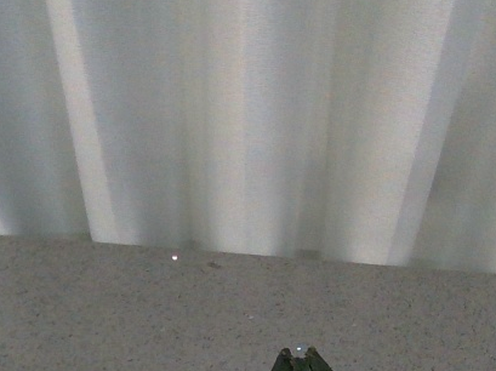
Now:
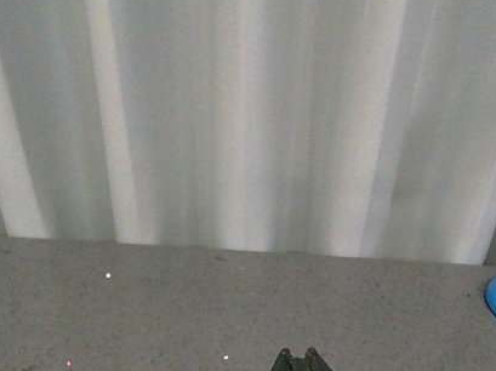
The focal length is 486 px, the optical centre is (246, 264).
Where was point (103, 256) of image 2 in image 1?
[71, 260]
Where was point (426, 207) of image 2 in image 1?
[473, 206]
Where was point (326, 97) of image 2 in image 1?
[353, 63]
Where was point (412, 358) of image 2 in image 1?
out of view
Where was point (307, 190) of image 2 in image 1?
[324, 183]
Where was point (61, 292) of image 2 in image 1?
[12, 311]
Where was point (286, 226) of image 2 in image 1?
[297, 225]
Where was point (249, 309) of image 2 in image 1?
[246, 339]
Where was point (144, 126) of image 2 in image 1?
[117, 99]
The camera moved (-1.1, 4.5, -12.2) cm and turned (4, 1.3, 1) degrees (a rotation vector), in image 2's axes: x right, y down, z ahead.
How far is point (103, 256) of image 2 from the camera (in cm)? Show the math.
Same point in image 1: (71, 260)
Lens distortion: small
With the camera's turn undone = (71, 260) rotated by (-4, -1.3, -1) degrees = (58, 297)
Shift in x = 58 − 103 = -45 px
Pixels from centre = 58 − 246 = -188 px
Depth = (focal length × move right − pixels from centre × move ahead) / shift = (486 × (-1.1) − (-188) × (-12.2)) / (-45) = (-534.6 − 2293.6) / (-45) = -2828.2 / (-45) = 62.8 cm
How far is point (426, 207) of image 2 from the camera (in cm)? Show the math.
Same point in image 1: (473, 206)
Lens distortion: small
With the camera's turn undone = (473, 206) rotated by (-4, -1.3, -1) degrees = (458, 237)
Shift in x = 458 − 426 = 32 px
Pixels from centre = 458 − 246 = 212 px
Depth = (focal length × move right − pixels from centre × move ahead) / shift = (486 × (-1.1) − 212 × (-12.2)) / 32 = (-534.6 − (-2586.4)) / 32 = 2051.8 / 32 = 64.1 cm
